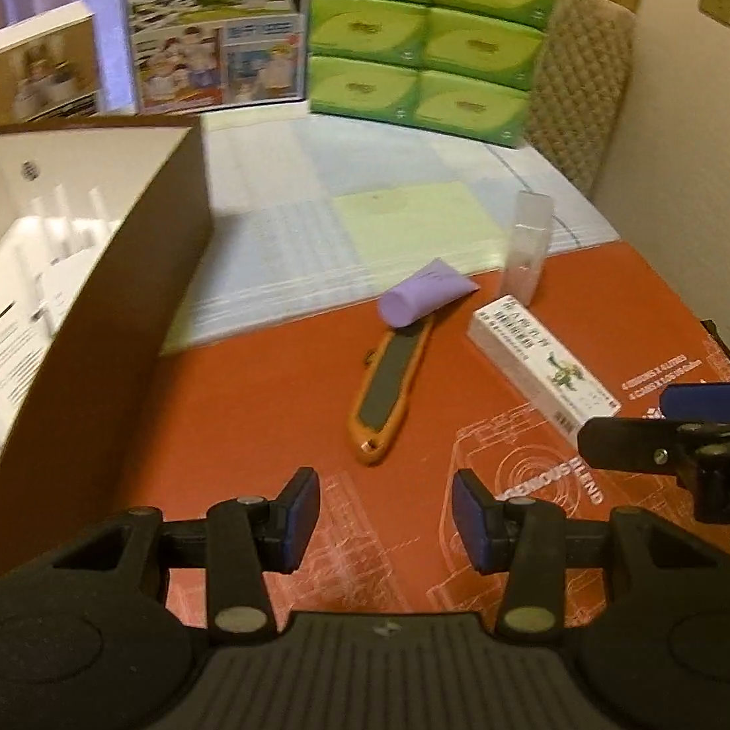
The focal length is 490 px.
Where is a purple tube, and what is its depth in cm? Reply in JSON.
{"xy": [424, 293], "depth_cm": 34.5}
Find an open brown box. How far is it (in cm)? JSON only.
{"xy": [121, 336], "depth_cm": 26.8}
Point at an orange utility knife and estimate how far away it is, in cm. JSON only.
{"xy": [389, 396], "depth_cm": 31.8}
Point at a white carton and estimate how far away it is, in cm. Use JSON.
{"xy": [545, 363], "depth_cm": 34.0}
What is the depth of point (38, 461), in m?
0.18
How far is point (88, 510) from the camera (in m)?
0.24
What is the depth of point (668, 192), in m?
0.85
